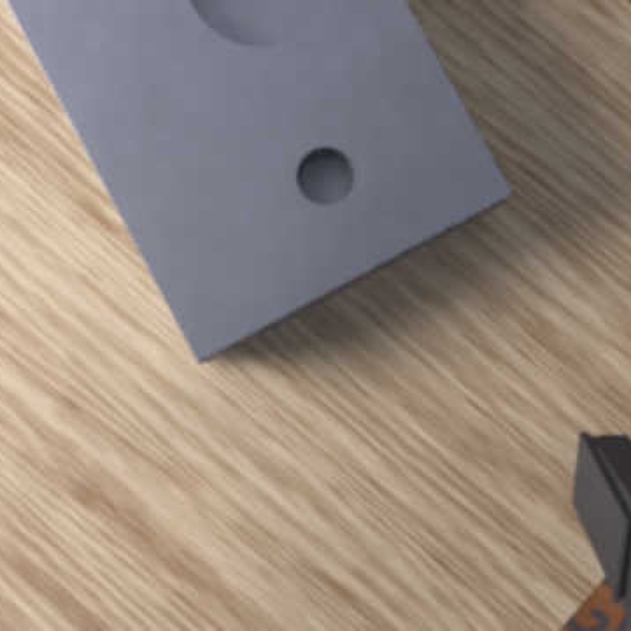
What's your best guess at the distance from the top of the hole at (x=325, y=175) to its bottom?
16 millimetres.
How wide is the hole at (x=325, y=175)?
17 millimetres.
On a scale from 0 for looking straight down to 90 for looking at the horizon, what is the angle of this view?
3 degrees.
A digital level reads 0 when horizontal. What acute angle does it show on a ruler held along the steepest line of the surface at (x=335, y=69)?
0 degrees.
